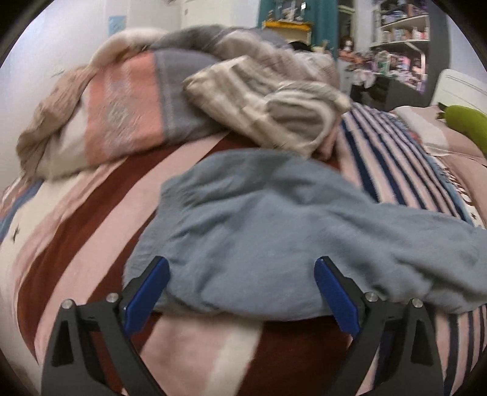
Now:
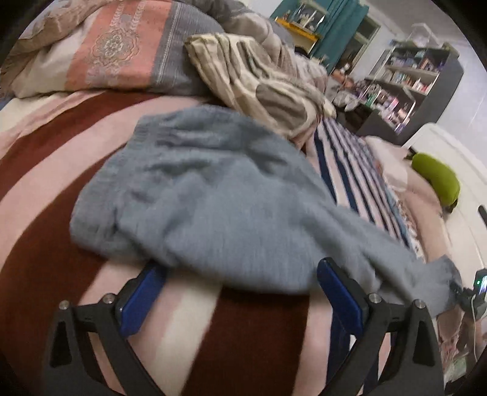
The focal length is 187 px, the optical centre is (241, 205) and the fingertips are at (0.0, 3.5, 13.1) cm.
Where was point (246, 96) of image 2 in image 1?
[258, 120]
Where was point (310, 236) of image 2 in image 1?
[342, 258]
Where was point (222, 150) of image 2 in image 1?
[244, 191]
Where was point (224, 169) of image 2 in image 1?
[249, 212]
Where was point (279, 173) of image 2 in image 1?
[307, 196]
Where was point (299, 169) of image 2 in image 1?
[327, 185]
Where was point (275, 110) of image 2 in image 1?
[291, 124]
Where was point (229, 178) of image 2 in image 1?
[254, 220]
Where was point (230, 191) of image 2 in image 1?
[257, 233]
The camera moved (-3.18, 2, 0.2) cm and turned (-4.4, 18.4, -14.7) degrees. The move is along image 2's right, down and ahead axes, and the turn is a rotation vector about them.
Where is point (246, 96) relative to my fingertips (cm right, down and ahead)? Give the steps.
Same point in image 1: (258, 120)
Lens distortion: too large to triangulate
Depth ~ 27.5 cm
Right of the camera ~ 0.7 cm
Down from the camera ~ -18.3 cm
Offset = (right, down, depth) - fingertips = (0.7, -18.3, 27.5) - (0.0, 3.5, 13.1) = (0.7, -21.8, 14.4) cm
Would closing now pinch that exact spot? no
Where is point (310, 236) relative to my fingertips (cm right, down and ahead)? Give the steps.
Same point in image 1: (342, 258)
Lens distortion: too large to triangulate
Depth ~ 13.8 cm
Right of the camera ~ 5.4 cm
Down from the camera ~ 2.4 cm
Offset = (right, down, depth) - fingertips = (5.4, 2.4, 13.8) - (0.0, 3.5, 13.1) = (5.4, -1.1, 0.7) cm
Would closing now pinch that exact spot? no
